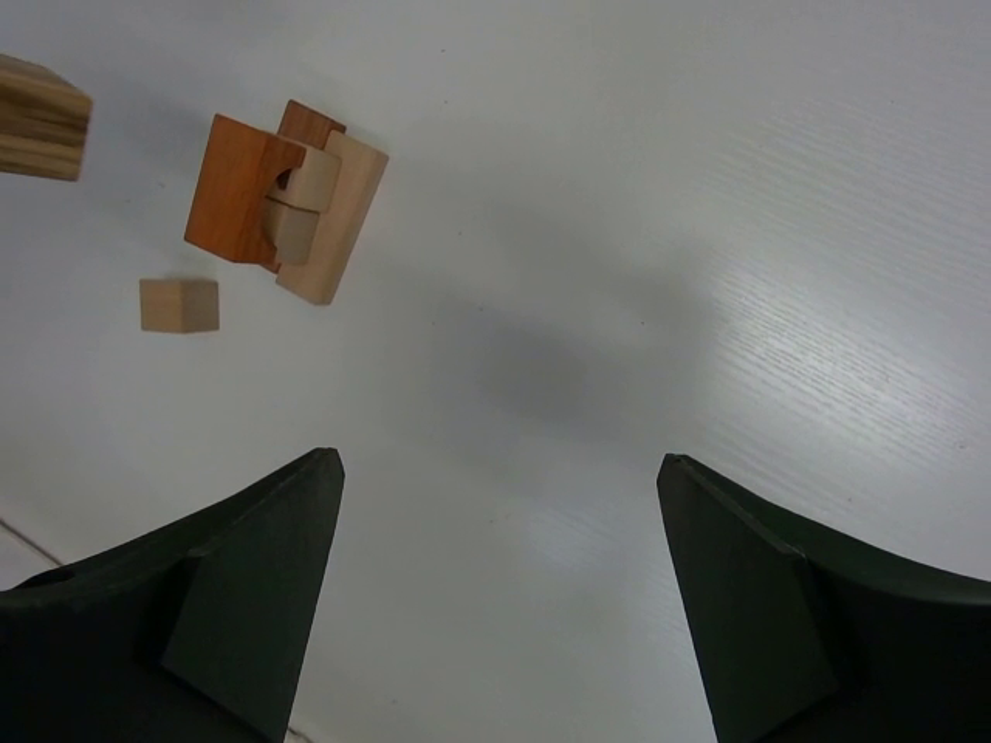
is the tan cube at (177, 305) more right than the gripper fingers no
